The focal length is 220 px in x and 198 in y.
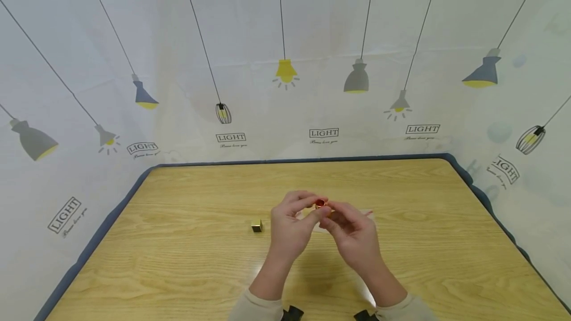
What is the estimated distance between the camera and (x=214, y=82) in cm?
59.5

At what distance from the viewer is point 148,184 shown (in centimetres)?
73.8

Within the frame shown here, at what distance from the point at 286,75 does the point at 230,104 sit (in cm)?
18.3

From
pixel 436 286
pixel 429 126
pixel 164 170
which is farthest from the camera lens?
pixel 164 170

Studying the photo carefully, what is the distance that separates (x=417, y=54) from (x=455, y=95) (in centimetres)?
17.4

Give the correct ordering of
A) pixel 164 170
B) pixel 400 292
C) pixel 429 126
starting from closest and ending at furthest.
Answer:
1. pixel 400 292
2. pixel 429 126
3. pixel 164 170

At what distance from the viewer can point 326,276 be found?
476 millimetres

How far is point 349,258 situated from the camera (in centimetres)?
35.4

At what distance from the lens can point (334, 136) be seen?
2.314ft

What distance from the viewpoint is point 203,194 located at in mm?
683

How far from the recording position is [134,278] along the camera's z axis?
1.657ft

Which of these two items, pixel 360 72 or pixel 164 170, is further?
pixel 164 170

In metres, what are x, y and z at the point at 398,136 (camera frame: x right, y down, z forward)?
(0.351, -0.084, 0.693)

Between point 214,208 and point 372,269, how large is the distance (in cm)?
45.0

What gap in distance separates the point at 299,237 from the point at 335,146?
448 mm

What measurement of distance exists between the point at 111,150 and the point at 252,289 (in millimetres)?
578

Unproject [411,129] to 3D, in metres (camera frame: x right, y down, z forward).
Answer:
(0.383, -0.104, 0.675)

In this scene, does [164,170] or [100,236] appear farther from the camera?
[164,170]

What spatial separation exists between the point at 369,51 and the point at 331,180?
0.39 metres

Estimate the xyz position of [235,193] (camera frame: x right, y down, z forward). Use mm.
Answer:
(-149, 109, 677)

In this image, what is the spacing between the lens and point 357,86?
0.59 m

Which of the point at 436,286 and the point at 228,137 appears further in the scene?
the point at 228,137

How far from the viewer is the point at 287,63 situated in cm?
55.4
